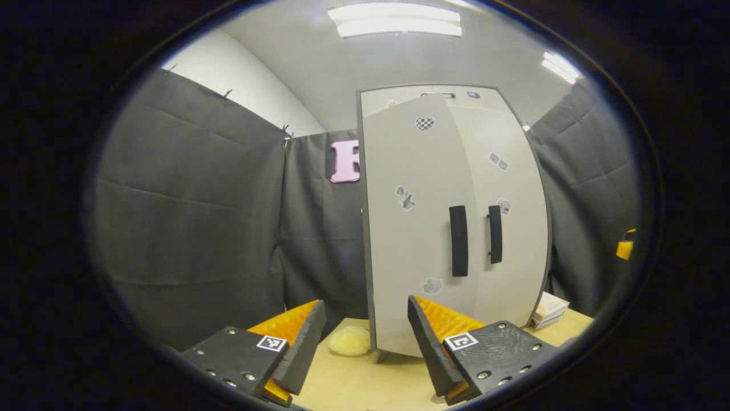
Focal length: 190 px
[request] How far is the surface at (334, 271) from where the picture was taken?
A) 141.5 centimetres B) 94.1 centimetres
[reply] B)
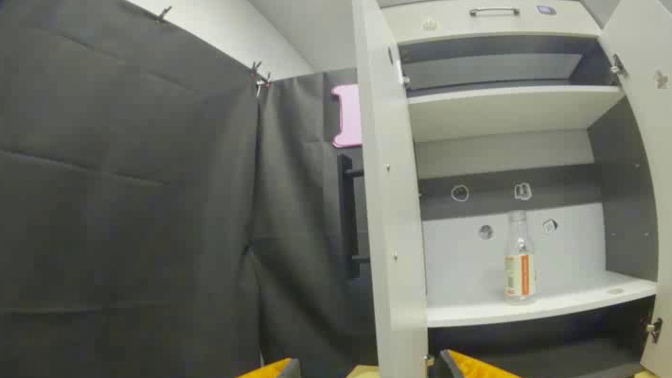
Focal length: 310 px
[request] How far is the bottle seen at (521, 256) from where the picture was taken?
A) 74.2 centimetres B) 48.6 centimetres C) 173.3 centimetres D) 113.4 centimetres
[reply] B)
